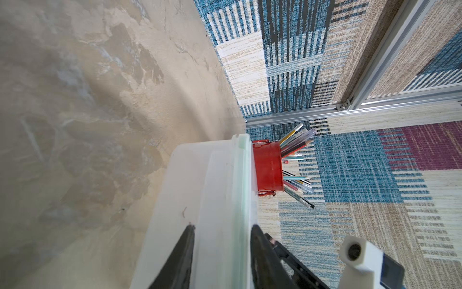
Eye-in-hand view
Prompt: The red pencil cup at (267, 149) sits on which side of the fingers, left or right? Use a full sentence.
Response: With respect to the fingers, the red pencil cup is located on the right.

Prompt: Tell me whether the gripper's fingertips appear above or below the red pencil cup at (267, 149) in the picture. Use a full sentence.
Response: The gripper's fingertips appear below the red pencil cup at (267, 149) in the picture.

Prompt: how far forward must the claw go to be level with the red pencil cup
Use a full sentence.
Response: The approach depth from the fingertips to the red pencil cup is about 19.5 cm.

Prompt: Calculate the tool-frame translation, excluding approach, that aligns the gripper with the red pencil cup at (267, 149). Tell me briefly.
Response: Move 8.0 cm to the right and 6.1 cm down.

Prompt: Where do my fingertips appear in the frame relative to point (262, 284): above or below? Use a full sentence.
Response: In the frame, the fingertips are above point (262, 284).

